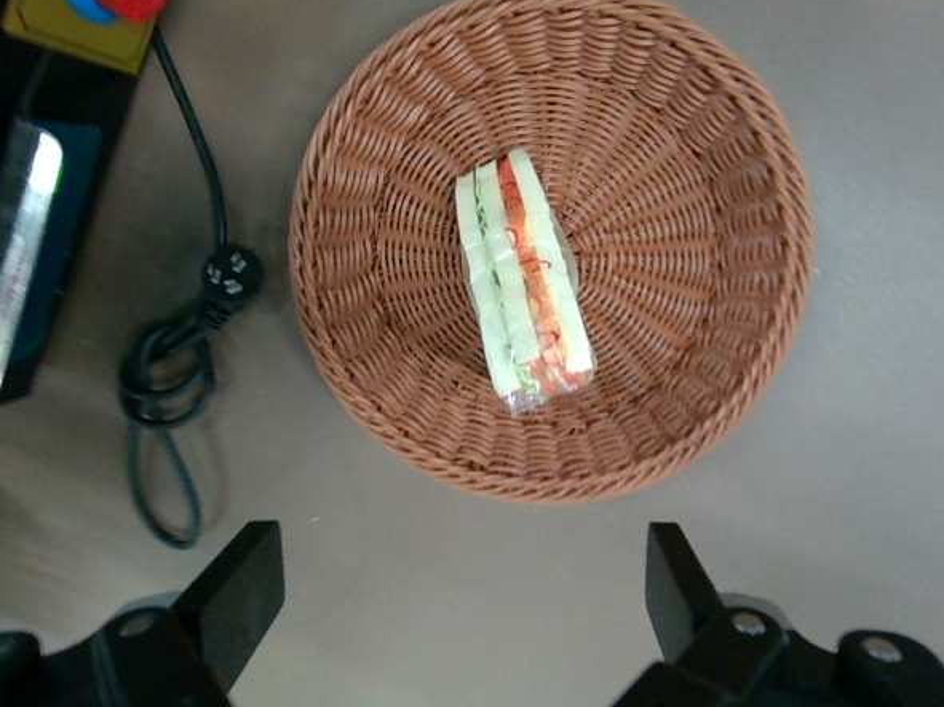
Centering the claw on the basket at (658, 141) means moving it 9.9 cm right and 13.0 cm up.
